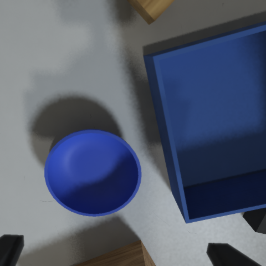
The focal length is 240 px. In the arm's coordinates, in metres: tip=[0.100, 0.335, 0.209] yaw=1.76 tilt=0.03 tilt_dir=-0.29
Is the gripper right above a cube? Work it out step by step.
Cube: at (264, 220)
Where the gripper would land: (111, 144)
Error right in the picture ≈ 0.156 m
Error up in the picture ≈ -0.066 m
Picture right, in the arm's axes = (cos(yaw), sin(yaw)) = (cos(1.76), sin(1.76)) = (-0.188, 0.982)
Picture up, in the arm's axes = (-sin(yaw), cos(yaw)) = (-0.982, -0.188)
Move = error right × picture right + error up × picture up = 0.156 × (-0.188, 0.982) + (-0.066) × (-0.982, -0.188) = (0.035, 0.166) m
New position = tip + move = (0.100, 0.335) + (0.035, 0.166) = (0.135, 0.501) m
Distance to move = √(0.035² + 0.166²) = 0.170 m
Lined up (within 0.02 m)? 0.170 ≥ 0.02, so no
